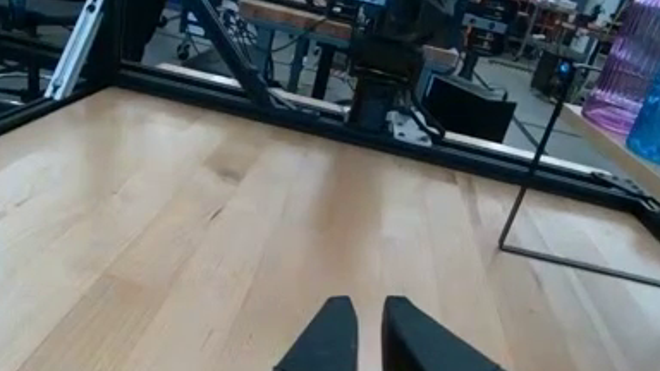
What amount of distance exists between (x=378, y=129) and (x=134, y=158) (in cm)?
33.1

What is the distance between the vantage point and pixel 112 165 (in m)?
0.516

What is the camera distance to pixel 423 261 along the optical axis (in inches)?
18.85

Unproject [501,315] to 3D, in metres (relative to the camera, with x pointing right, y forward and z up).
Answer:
(0.131, 0.426, -0.100)

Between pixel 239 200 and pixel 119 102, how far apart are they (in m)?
0.277

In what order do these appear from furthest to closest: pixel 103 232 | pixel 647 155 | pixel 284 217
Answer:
pixel 284 217 → pixel 103 232 → pixel 647 155

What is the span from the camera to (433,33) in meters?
0.506

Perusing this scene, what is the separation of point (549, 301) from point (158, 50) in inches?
24.52

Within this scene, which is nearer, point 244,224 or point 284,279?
point 284,279

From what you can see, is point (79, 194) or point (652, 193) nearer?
point (652, 193)

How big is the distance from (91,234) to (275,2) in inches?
74.21

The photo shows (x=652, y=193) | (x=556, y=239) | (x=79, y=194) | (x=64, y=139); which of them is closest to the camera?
(x=652, y=193)

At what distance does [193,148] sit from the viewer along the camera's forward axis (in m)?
0.603

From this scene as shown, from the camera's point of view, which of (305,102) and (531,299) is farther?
(305,102)

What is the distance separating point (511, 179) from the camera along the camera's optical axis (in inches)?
28.96

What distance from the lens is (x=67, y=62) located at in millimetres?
671

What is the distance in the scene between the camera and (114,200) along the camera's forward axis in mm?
456

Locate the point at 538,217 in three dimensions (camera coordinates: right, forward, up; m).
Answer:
(0.238, 0.645, -0.038)

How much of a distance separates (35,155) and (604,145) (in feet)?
1.551

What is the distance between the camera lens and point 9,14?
2.498ft

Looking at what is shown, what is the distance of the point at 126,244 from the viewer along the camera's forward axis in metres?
0.397

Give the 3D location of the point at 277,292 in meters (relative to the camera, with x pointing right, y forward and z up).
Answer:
(-0.037, 0.386, -0.076)

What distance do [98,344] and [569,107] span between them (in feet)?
1.337
